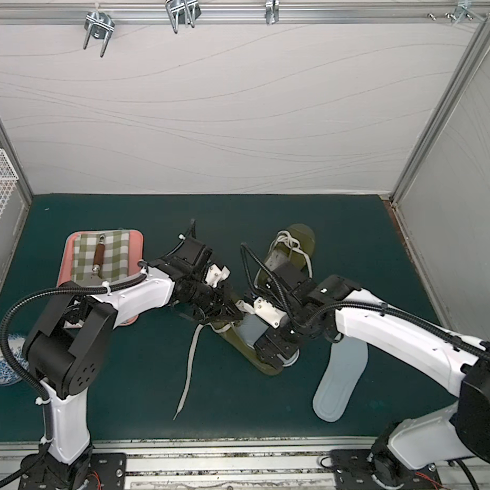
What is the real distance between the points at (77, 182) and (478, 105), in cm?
110.4
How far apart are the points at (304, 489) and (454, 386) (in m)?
0.433
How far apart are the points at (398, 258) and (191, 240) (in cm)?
66.4
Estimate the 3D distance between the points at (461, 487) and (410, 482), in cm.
10.6
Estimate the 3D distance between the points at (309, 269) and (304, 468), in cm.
46.6
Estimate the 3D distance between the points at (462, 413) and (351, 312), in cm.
17.0
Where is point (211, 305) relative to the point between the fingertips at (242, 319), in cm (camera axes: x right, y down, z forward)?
-7.2, -4.4, -6.8
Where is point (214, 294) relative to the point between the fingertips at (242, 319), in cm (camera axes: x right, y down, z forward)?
-6.6, -6.7, -6.0
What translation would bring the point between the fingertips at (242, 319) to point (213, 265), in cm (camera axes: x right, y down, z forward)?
-6.6, -12.2, 0.9
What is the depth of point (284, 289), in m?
0.682
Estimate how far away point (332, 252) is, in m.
1.059
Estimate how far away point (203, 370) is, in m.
0.886
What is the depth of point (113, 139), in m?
1.090
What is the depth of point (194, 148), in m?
1.147
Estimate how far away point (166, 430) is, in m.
0.806
